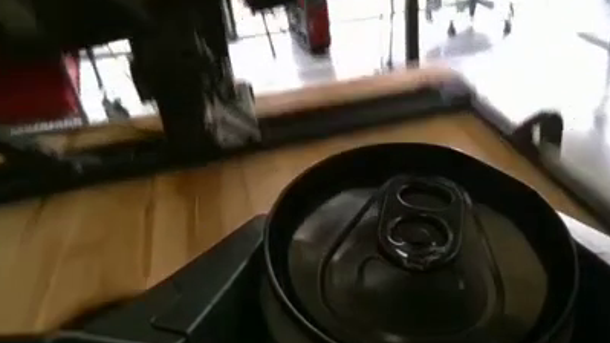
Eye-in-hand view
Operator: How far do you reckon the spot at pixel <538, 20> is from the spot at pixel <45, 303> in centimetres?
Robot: 373.6cm
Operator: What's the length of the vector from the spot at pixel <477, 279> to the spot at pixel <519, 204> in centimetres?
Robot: 2.2cm
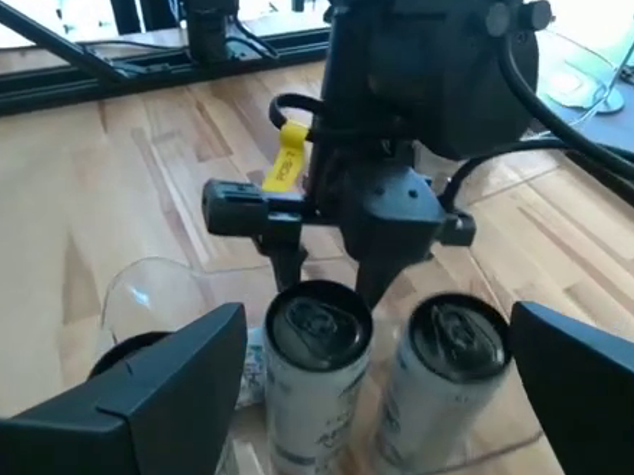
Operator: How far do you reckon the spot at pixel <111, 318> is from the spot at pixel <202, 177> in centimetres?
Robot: 20.0cm
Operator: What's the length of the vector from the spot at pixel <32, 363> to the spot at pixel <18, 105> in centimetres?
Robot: 38.2cm
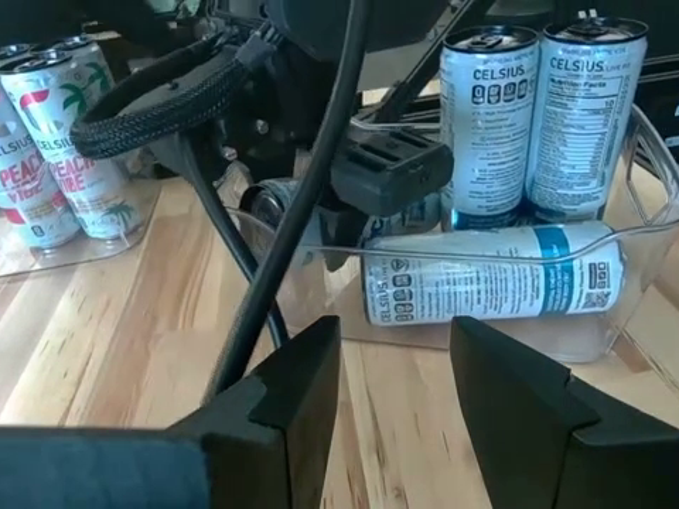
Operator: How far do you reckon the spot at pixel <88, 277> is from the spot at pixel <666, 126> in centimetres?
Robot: 68.8cm
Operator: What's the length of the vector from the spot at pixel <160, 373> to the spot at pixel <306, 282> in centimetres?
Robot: 12.1cm
